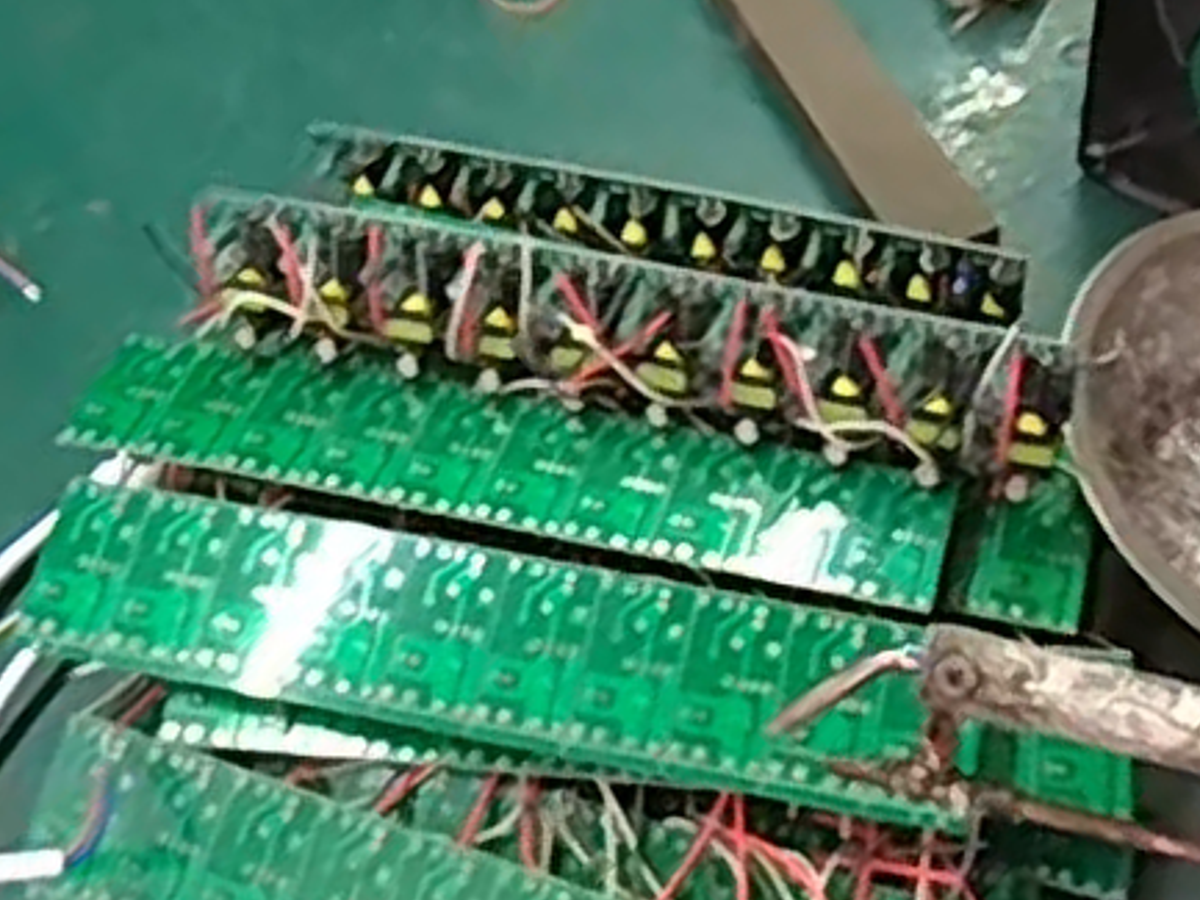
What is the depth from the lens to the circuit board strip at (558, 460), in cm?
38.4
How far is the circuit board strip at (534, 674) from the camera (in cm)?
35.4
